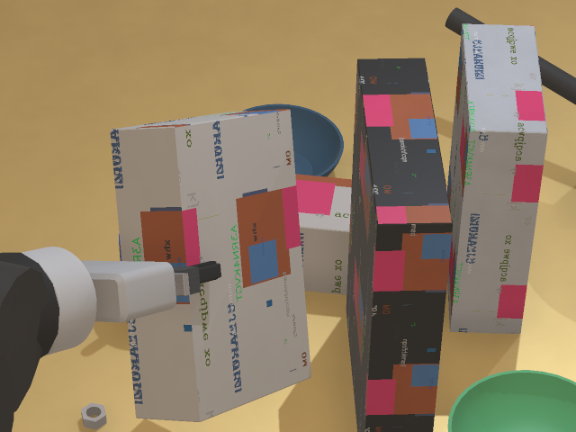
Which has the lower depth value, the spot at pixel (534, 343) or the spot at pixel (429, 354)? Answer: The spot at pixel (429, 354).
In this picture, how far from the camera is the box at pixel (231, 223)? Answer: 1.30 meters.
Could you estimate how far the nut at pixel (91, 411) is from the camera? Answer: 1.48 meters.
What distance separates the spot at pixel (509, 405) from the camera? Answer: 1.48 meters.
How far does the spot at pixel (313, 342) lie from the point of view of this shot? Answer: 1.55 meters.
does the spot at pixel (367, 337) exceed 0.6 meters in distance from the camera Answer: Yes.
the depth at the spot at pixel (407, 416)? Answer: 1.38 meters.
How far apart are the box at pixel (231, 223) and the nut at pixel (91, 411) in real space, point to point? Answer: 0.27 meters.
